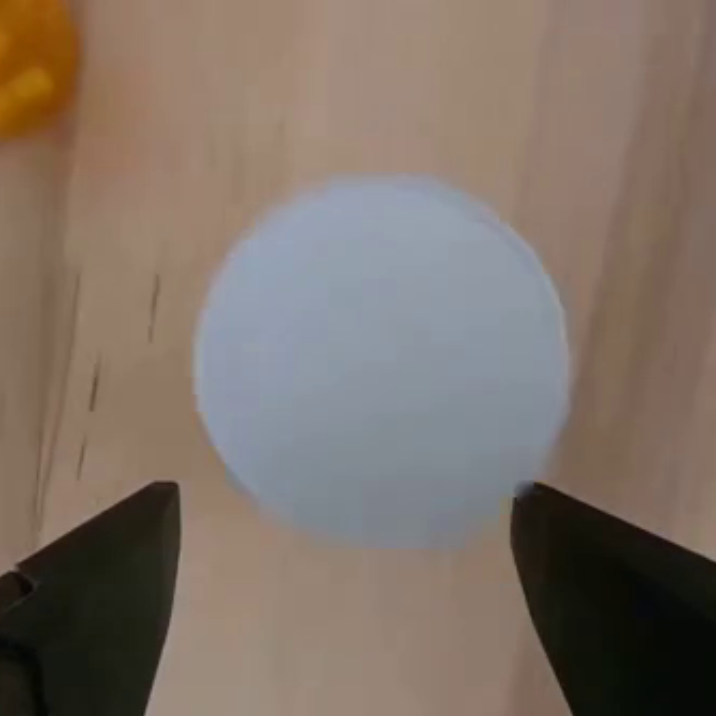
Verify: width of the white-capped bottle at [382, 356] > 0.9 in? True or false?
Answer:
true
